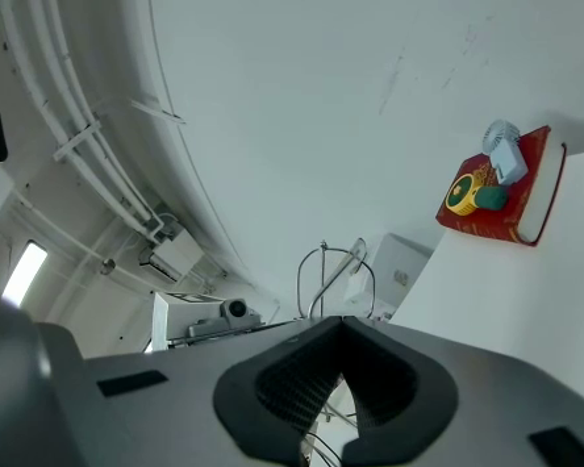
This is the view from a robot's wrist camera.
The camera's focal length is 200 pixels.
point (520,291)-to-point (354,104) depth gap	319 mm
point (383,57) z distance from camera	340 mm
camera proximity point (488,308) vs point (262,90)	point (488,308)
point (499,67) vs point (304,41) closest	point (499,67)
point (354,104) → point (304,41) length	238 mm
